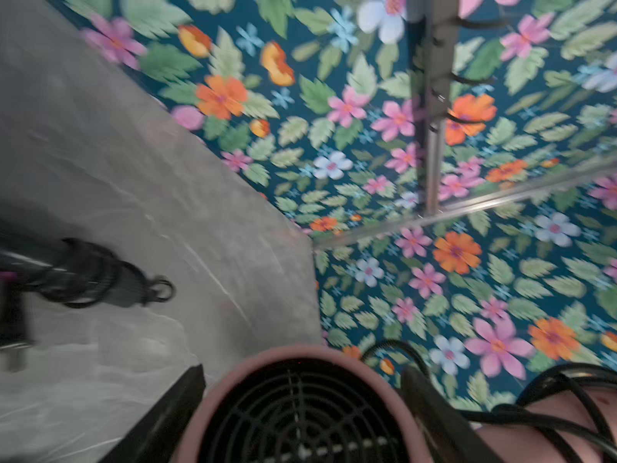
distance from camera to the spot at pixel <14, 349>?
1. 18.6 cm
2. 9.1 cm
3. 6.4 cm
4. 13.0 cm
1
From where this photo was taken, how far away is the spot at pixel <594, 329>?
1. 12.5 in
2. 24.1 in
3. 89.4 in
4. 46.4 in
2
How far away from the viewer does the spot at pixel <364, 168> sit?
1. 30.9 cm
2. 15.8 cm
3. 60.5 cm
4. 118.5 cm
3
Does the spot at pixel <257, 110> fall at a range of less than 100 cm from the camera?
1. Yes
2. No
1
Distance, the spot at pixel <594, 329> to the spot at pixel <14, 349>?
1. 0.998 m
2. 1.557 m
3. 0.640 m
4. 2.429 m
1
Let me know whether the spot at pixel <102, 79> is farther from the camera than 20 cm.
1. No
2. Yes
2
